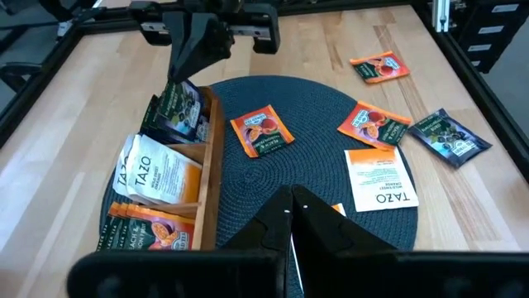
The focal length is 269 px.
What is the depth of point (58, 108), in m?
0.452
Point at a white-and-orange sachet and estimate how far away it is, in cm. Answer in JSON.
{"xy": [380, 177], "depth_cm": 31.4}
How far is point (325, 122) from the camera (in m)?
0.377
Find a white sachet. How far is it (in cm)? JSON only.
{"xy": [155, 169], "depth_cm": 28.3}
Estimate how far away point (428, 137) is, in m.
0.343
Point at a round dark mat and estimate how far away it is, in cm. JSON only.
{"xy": [307, 169], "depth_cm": 33.5}
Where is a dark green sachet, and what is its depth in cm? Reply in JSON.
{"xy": [177, 108], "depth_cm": 33.3}
